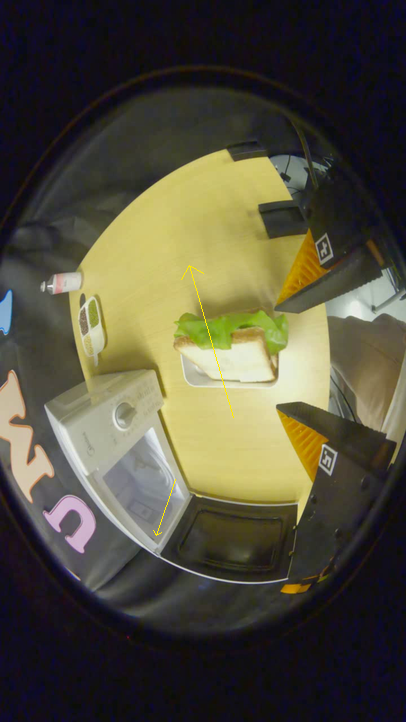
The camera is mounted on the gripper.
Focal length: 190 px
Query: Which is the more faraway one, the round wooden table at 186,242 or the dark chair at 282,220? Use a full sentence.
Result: Of the round wooden table at 186,242 and the dark chair at 282,220, the one sitting further away is the round wooden table.
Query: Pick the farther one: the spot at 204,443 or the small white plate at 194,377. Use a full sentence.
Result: Between the spot at 204,443 and the small white plate at 194,377, the more distant from the lens is the spot at 204,443.
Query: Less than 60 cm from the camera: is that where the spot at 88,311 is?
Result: yes
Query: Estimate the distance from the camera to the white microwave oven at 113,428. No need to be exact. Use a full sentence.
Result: The distance between the lens and the white microwave oven at 113,428 is 23 cm.
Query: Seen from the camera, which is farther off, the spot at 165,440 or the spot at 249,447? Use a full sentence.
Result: Of the two, the spot at 165,440 and the spot at 249,447, the farther is the spot at 165,440.
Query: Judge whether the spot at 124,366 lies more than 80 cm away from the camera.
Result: no
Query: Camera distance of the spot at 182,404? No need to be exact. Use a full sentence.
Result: The camera sees the spot at 182,404 at a depth of 37 cm.
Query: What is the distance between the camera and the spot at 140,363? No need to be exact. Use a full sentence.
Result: The picture puts the spot at 140,363 at a depth of 39 cm.
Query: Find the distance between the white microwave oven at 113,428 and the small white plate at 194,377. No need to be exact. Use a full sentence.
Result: From the white microwave oven at 113,428 to the small white plate at 194,377 it is 18 cm.
